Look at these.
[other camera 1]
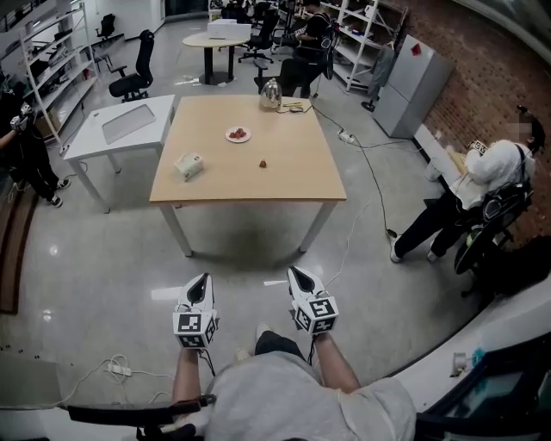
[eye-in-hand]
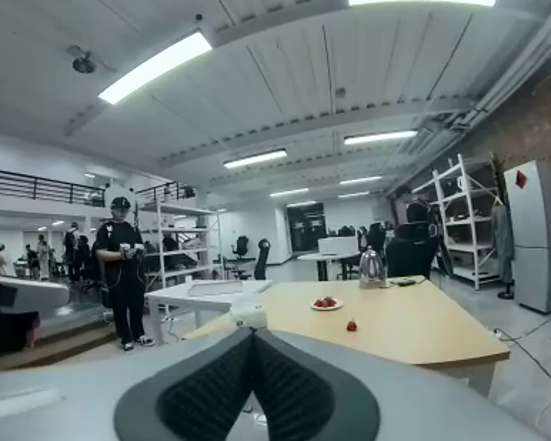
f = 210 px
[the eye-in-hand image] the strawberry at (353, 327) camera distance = 0.67 m
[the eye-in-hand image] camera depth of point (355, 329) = 0.67 m
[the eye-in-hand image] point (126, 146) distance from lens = 3.09 m
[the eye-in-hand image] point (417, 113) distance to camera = 2.74 m
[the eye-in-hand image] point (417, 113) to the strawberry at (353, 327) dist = 3.38 m
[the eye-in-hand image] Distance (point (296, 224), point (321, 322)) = 5.35 m
